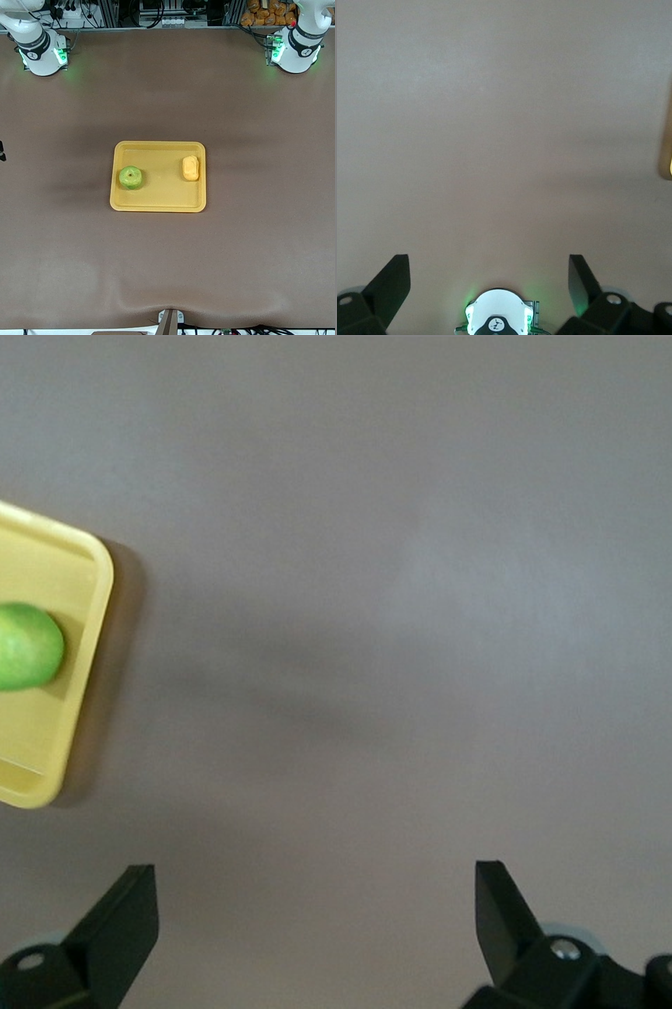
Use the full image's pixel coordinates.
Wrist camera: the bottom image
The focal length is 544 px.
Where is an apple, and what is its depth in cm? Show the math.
Position in the image: (10, 645)
Edge pixels: (9, 601), (9, 690)
Size in the image = 690 − 601 = 89 px
Actual size ≈ 7.5 cm
Depth = focal length × actual size / size in the image = 544 × 7.5 / 89 = 45.8 cm
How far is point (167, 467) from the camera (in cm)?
47.8
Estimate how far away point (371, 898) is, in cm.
50.5
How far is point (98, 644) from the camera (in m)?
0.505
